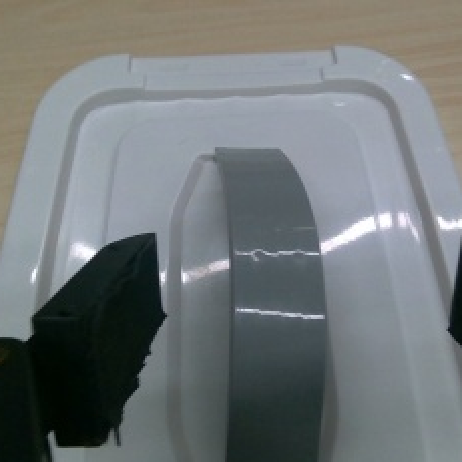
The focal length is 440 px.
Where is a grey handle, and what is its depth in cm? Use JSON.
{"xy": [272, 250], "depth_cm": 11.8}
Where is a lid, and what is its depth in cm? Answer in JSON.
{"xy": [93, 151], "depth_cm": 17.8}
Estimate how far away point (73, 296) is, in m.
0.073
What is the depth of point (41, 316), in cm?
6.8
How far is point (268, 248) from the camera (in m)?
0.118
